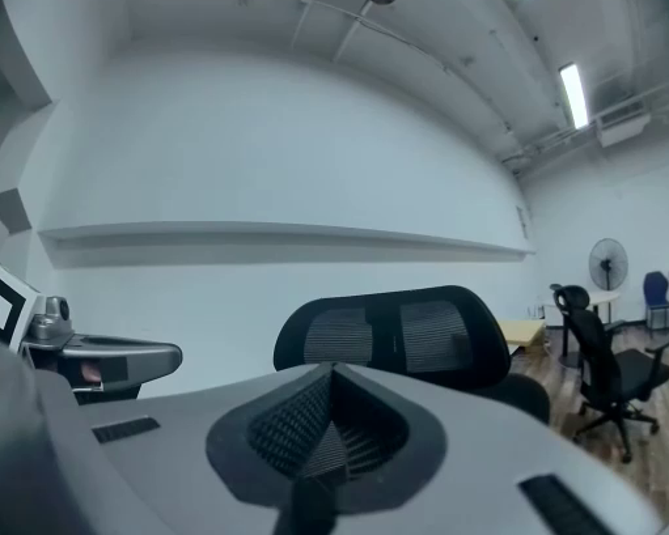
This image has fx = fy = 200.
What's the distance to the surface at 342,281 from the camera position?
106.3cm
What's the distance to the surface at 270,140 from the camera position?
87.2cm
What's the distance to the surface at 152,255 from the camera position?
68.8cm
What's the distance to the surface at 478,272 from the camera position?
170.9cm
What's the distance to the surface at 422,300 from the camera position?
31.2cm
